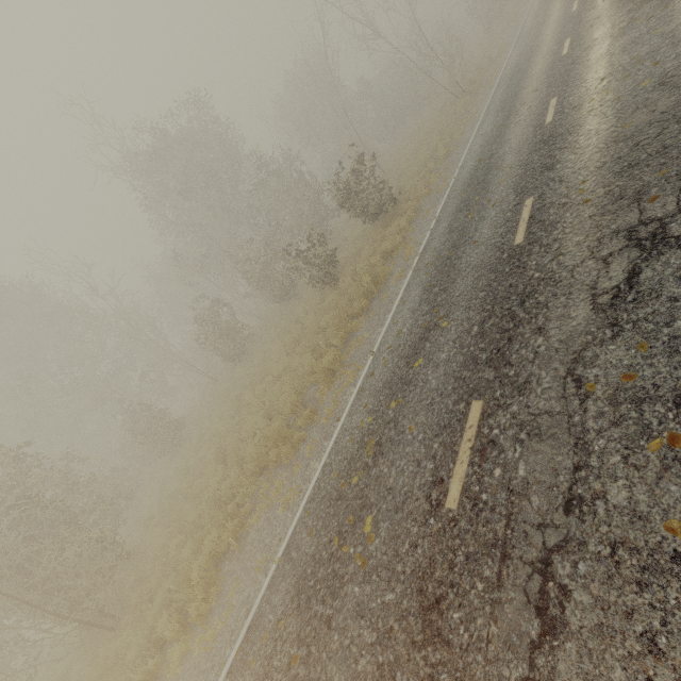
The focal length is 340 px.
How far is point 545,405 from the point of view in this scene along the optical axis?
3984 millimetres

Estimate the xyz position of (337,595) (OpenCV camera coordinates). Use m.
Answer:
(-0.04, 3.44, 4.60)

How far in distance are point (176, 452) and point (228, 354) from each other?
270 inches

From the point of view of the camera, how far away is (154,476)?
21.7 m

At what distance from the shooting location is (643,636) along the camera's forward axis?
7.76 feet

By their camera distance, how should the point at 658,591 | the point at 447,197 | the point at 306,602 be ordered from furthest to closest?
the point at 447,197 > the point at 306,602 > the point at 658,591

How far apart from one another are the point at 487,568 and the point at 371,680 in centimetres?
172

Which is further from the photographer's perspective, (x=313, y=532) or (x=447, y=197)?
(x=447, y=197)

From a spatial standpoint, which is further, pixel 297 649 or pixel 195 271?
pixel 195 271

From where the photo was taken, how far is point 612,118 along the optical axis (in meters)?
6.71

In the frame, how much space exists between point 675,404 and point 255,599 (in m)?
6.99

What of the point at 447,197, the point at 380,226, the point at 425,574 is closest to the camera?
the point at 425,574

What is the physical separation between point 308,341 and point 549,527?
10.3 meters

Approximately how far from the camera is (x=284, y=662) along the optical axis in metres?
4.61

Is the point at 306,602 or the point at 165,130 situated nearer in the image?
the point at 306,602

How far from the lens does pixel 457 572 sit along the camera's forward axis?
140 inches

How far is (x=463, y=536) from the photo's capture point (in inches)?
148

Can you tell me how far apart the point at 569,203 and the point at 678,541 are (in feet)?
18.0

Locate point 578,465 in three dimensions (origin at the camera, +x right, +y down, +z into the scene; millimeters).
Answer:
(2326, 1223, 3330)

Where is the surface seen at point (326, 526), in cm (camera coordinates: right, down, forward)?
(-24, 313, 575)

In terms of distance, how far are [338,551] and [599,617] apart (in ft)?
11.1

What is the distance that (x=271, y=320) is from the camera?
75.0ft

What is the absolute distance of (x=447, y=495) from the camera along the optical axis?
4.23 meters
